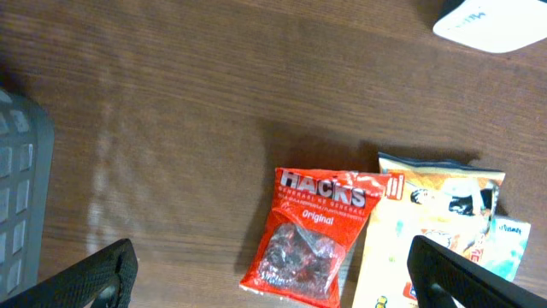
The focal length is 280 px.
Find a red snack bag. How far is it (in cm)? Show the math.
Pixel: (326, 200)
Opposite edges: (268, 216), (353, 243)
Span in pixels = sqrt((353 - 268)**2 + (243 - 216)**2) = 89 px
Actual span ~ 9.1 cm
Depth = focal length * actual span / span in pixels = 280 * 9.1 / 89 = 28.6 cm
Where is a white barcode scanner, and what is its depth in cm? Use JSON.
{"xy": [497, 26], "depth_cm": 24.8}
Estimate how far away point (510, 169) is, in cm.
32.2
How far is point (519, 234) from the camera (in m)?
0.30
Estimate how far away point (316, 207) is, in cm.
27.5
